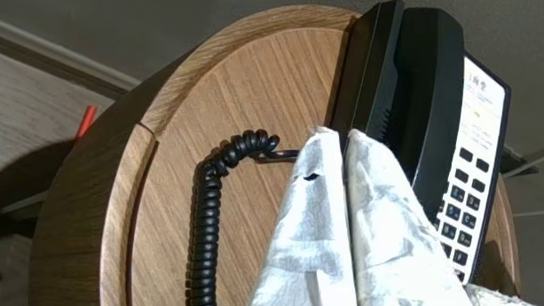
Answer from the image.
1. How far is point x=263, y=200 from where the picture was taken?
approx. 38.6 cm
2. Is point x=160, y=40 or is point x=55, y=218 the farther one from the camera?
point x=160, y=40
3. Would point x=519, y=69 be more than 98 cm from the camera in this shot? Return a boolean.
false
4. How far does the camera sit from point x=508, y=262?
approx. 53.6 cm
